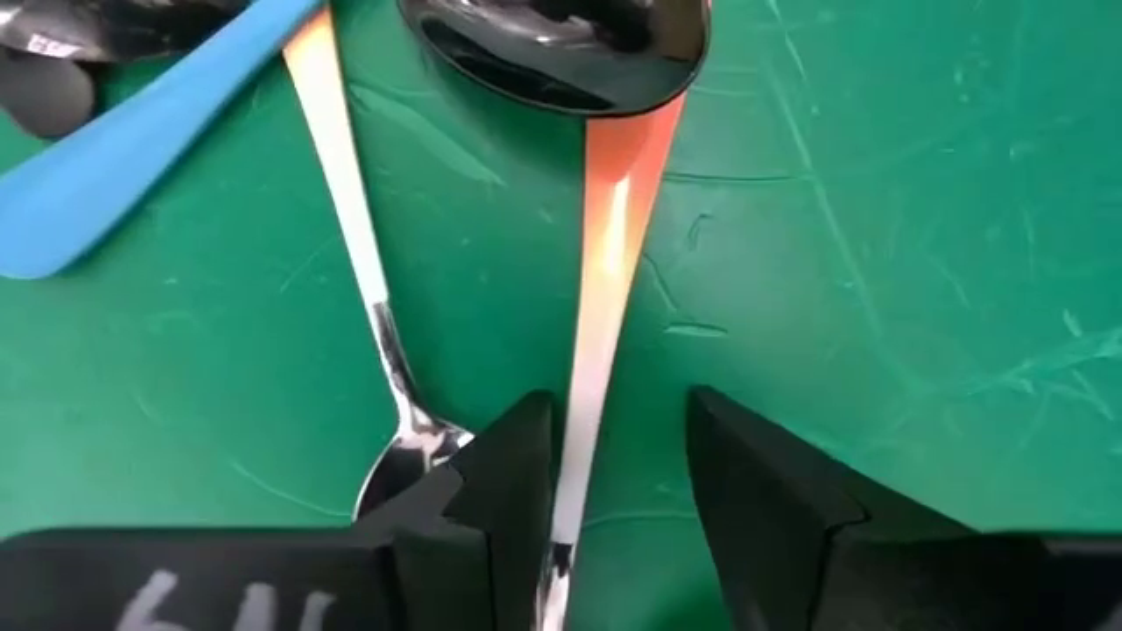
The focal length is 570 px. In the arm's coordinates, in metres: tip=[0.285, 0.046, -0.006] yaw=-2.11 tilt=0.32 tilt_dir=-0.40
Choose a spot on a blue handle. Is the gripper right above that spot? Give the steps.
Blue handle: pixel (142, 148)
Where the gripper would land: (620, 411)
Gap right in the picture ≈ -0.089 m
Gap up in the picture ≈ 0.050 m
Picture right, in the arm's axes = (cos(yaw), sin(yaw)) = (cos(-2.11), sin(-2.11)) = (-0.513, -0.858)
Picture up, in the arm's axes = (-sin(yaw), cos(yaw)) = (0.858, -0.513)
Move = gap right · picture right + gap up · picture up = -0.089 · (-0.513, -0.858) + 0.050 · (0.858, -0.513) = (0.089, 0.051) m
Target = tip + move = (0.285, 0.046) + (0.089, 0.051) = (0.374, 0.097) m
Distance to move = √(0.089² + 0.051²) = 0.103 m
Lined up (within 0.02 m)? 0.103 ≥ 0.02, so no
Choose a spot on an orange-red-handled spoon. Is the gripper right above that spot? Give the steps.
Orange-red-handled spoon: pixel (605, 263)
Where the gripper would land: (620, 411)
Gap right in the picture ≈ -0.004 m
Gap up in the picture ≈ 0.029 m
Picture right, in the arm's axes = (cos(yaw), sin(yaw)) = (cos(-2.11), sin(-2.11)) = (-0.513, -0.858)
Picture up, in the arm's axes = (-sin(yaw), cos(yaw)) = (0.858, -0.513)
Move = gap right · picture right + gap up · picture up = -0.004 · (-0.513, -0.858) + 0.029 · (0.858, -0.513) = (0.027, -0.011) m
Target = tip + move = (0.285, 0.046) + (0.027, -0.011) = (0.312, 0.035) m
Distance to move = √(0.027² + (-0.011)²) = 0.029 m
Lined up (within 0.02 m)? 0.029 ≥ 0.02, so no
